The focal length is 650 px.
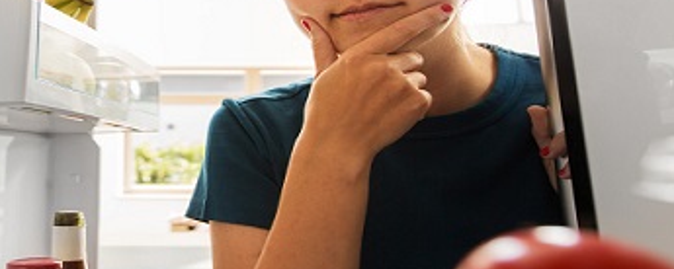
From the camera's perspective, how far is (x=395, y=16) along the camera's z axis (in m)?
0.91

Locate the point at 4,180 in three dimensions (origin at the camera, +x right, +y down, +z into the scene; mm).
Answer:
(-620, 94, 1144)

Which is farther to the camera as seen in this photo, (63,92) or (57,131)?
(57,131)

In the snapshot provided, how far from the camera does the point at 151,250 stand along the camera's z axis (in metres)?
2.79

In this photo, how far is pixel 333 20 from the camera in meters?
0.92

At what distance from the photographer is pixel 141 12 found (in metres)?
3.16

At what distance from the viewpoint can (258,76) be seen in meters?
3.52

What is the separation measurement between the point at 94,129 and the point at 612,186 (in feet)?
3.33

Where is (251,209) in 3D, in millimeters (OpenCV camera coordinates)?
(-123, 105, 931)

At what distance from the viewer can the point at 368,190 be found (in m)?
0.89

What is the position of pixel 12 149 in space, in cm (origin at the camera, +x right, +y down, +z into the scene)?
(-62, 4, 117)

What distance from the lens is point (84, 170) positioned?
1.32 metres

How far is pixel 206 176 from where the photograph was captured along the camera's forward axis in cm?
99

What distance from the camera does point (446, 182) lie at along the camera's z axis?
0.95 metres

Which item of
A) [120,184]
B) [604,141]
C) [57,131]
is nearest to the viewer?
[604,141]

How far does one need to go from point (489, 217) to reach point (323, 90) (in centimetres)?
27

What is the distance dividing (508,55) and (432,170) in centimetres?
29

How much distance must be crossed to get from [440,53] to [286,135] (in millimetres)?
250

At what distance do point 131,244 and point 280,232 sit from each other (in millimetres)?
2325

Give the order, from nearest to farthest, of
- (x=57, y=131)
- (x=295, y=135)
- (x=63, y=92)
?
1. (x=63, y=92)
2. (x=295, y=135)
3. (x=57, y=131)

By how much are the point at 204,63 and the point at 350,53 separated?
2580mm

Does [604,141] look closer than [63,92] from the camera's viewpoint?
Yes

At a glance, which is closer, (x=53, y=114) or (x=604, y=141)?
(x=604, y=141)
